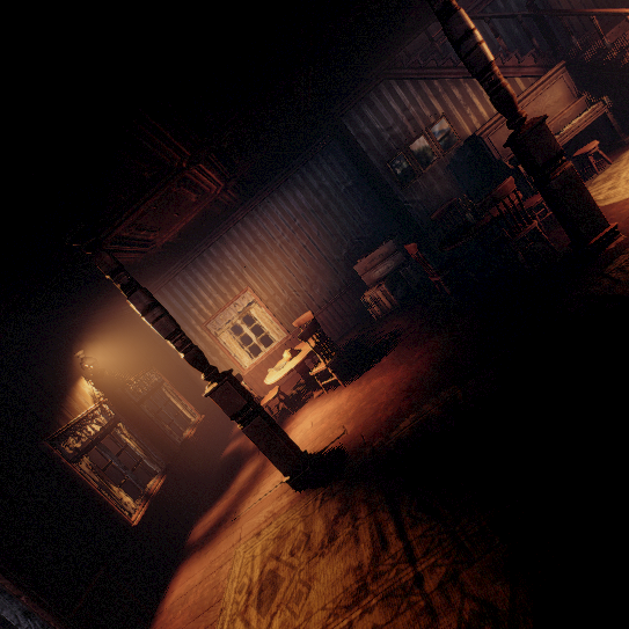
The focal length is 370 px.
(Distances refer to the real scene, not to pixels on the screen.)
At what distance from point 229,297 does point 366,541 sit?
23.3 feet

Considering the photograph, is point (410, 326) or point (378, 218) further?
point (378, 218)

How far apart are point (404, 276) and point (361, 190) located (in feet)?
8.07

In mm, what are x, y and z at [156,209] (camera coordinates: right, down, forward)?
(-2225, -1485, 5299)

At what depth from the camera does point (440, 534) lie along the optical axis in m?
2.55

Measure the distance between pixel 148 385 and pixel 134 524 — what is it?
3.15 m

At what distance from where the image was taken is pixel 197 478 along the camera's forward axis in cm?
682

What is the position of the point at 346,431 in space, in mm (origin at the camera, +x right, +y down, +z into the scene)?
(431, 1564, 4901)

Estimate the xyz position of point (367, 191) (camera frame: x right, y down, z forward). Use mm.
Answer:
(1268, -2929, 8944)

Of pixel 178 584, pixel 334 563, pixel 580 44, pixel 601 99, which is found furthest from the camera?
pixel 580 44

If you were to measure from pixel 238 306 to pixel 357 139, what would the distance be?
15.1ft

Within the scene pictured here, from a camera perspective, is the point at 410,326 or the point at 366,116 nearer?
the point at 410,326

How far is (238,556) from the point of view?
4.14 meters

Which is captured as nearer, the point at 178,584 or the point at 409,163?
the point at 178,584

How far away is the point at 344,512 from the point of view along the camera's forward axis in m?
3.47

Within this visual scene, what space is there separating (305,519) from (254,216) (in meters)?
6.95

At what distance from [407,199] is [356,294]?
101 inches

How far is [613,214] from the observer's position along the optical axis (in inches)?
190

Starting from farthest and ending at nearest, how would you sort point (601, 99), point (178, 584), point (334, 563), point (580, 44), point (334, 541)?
1. point (580, 44)
2. point (601, 99)
3. point (178, 584)
4. point (334, 541)
5. point (334, 563)

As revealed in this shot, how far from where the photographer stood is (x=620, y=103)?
22.9 feet

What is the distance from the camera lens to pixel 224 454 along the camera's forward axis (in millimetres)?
7888

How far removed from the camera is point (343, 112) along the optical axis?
7380 mm

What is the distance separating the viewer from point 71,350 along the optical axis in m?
6.49
